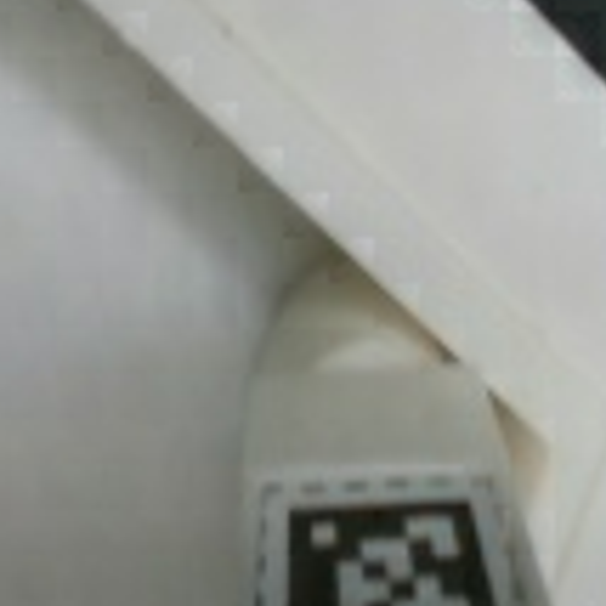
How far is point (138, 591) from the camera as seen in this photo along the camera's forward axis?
0.151 meters

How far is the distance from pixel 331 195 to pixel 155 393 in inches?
1.76

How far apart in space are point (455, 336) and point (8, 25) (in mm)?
71

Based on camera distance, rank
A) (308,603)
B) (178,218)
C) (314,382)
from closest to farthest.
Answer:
(308,603) < (314,382) < (178,218)

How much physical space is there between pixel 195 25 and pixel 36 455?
57 mm

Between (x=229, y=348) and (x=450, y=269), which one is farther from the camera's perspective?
(x=229, y=348)

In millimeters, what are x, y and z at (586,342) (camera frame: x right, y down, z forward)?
(38, 3, 118)

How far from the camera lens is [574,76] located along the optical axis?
11.3 cm

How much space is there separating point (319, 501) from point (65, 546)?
0.236 ft

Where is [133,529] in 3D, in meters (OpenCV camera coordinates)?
(-0.028, 0.021, 0.149)

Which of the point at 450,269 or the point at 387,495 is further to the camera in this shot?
the point at 450,269

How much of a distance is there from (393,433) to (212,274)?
5.2 centimetres

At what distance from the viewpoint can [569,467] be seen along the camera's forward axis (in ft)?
0.397

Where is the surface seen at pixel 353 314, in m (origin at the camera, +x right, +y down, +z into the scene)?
(0.006, 0.001, 0.111)

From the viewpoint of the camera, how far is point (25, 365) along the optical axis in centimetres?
14.5

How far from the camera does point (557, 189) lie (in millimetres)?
115

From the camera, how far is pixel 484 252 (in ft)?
0.381

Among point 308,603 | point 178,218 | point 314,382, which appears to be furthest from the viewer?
point 178,218

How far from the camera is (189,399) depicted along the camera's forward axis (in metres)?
0.146

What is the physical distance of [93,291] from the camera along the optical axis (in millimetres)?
143

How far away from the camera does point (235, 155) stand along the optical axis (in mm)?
140

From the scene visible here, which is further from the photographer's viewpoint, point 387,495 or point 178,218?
point 178,218

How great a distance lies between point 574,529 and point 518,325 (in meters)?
0.019
